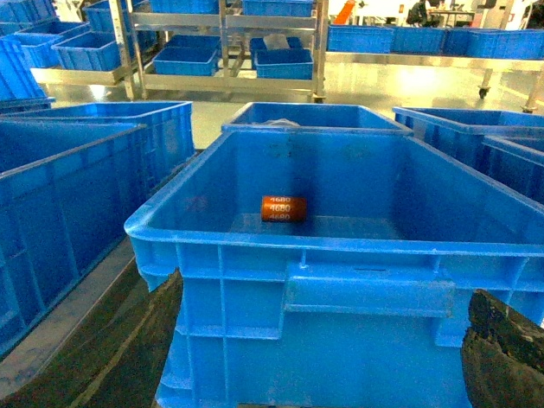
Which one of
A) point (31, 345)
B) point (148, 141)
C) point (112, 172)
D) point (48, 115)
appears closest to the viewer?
point (31, 345)

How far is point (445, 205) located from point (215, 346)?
321 mm

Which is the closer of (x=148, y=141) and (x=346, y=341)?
(x=346, y=341)

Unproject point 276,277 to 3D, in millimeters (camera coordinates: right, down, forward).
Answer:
(3, 47, 220)

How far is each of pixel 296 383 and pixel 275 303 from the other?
0.266 feet

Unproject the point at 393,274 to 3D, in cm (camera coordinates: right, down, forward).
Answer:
(7.5, 4.4, 21.4)

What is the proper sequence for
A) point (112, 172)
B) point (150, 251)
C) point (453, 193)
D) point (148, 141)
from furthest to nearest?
1. point (148, 141)
2. point (112, 172)
3. point (453, 193)
4. point (150, 251)

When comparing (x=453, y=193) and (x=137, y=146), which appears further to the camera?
(x=137, y=146)

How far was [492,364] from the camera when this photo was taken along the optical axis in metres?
0.079

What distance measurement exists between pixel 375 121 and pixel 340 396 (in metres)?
0.698

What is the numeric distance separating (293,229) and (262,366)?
349mm

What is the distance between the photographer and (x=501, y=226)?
30.5 centimetres

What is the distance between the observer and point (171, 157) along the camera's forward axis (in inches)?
34.82

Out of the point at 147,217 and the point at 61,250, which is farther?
the point at 61,250

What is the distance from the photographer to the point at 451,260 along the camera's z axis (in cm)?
21.7

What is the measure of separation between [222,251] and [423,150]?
1.345ft

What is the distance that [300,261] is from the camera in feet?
0.712

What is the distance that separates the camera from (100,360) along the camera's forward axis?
0.225 feet

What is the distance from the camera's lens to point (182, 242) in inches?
8.54

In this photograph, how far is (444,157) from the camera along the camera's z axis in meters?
0.449

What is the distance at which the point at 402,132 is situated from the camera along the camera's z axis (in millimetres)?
603

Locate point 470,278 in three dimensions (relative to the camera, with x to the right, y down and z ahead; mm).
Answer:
(130, 49, 223)

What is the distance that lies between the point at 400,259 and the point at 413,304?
29 millimetres
